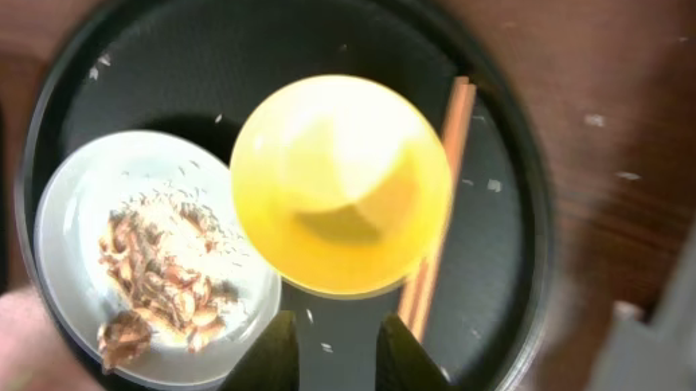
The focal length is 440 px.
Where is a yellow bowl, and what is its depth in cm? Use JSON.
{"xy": [343, 184], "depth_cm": 27.7}
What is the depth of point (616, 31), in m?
0.236
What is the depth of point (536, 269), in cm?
25.4
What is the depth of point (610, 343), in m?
0.265
